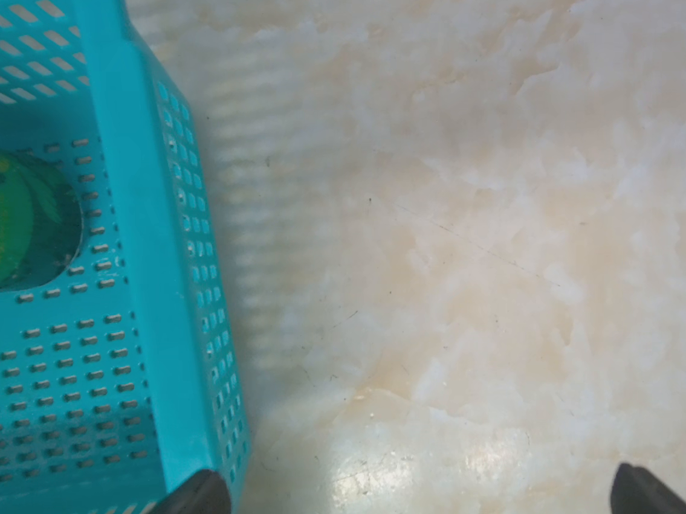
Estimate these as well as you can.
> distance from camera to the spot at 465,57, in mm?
203mm
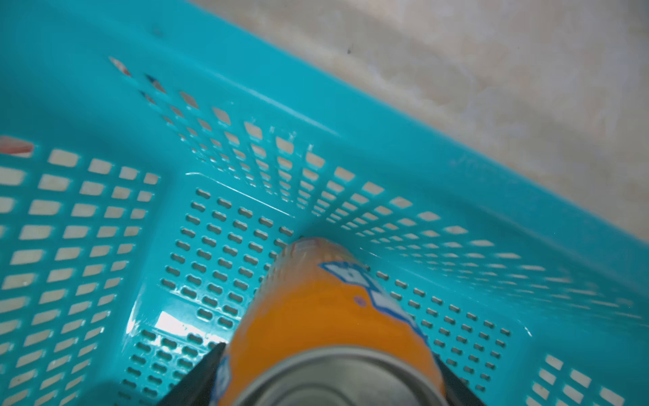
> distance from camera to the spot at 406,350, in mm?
61mm
